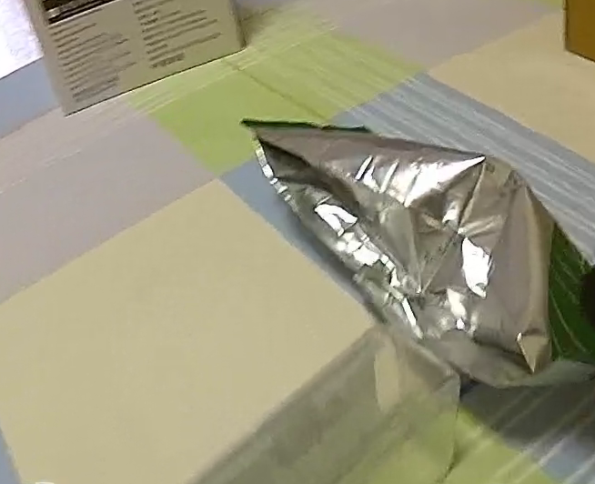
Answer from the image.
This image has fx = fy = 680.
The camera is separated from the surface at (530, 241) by 210 mm.
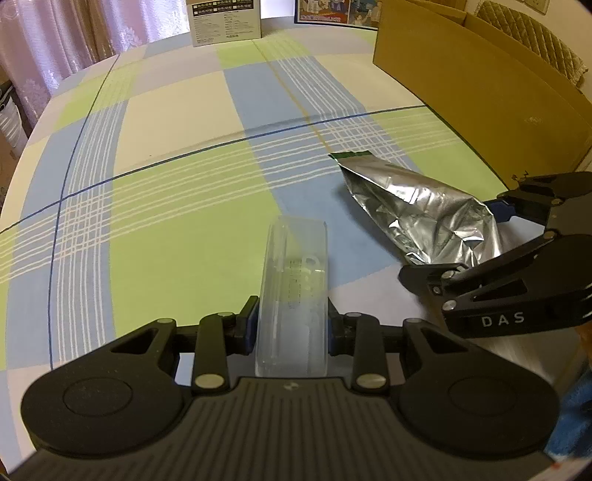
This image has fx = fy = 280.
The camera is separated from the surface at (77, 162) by 249 mm.
